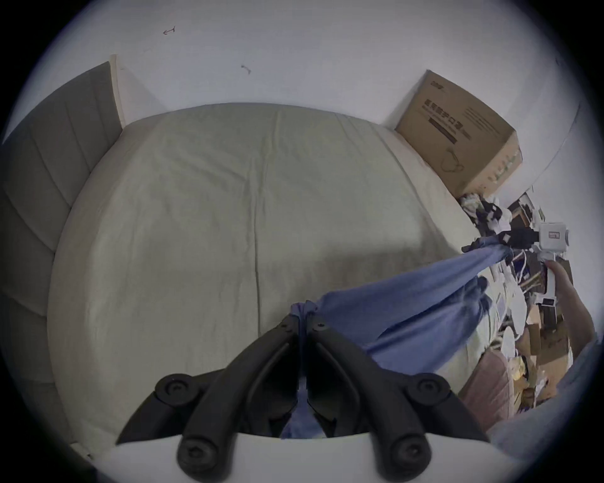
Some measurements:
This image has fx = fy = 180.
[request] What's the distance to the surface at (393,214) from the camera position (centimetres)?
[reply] 41.5 cm
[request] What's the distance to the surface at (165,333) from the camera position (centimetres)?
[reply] 18.3 cm
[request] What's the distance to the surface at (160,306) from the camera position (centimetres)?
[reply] 19.9 cm
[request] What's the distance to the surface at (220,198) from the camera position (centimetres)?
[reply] 31.6 cm
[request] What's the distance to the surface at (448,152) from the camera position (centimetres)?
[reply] 62.5 cm
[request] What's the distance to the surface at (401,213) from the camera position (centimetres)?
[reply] 42.8 cm
